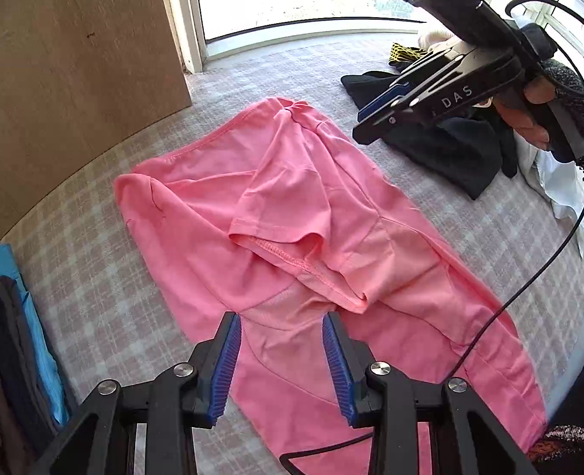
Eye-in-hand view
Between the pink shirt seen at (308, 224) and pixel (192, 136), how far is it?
167 mm
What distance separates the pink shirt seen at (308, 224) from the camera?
224 mm
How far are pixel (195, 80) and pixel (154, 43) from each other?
113 mm
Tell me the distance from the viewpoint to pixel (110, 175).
241 mm
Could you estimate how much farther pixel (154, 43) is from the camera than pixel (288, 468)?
52 mm
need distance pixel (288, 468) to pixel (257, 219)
211 mm
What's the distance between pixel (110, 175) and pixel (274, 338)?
249 mm
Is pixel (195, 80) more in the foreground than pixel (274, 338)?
no
